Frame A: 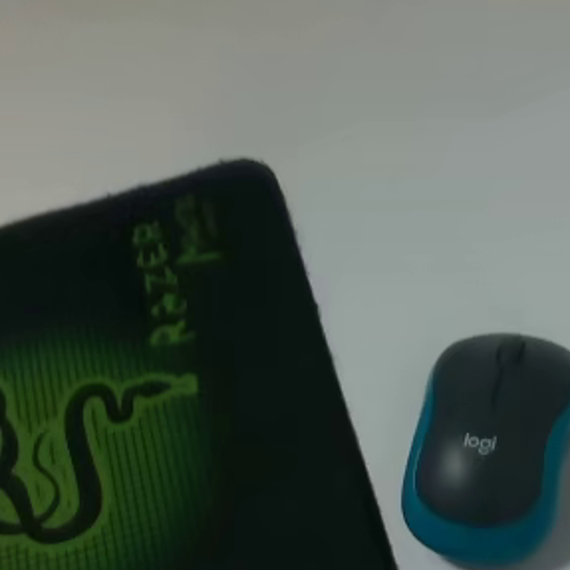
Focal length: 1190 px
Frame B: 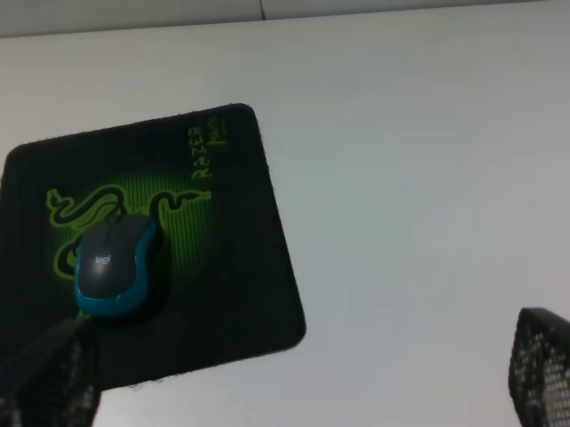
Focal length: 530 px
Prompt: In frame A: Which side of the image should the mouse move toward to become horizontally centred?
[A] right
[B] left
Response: B

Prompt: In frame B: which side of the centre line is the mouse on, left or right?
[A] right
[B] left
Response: B

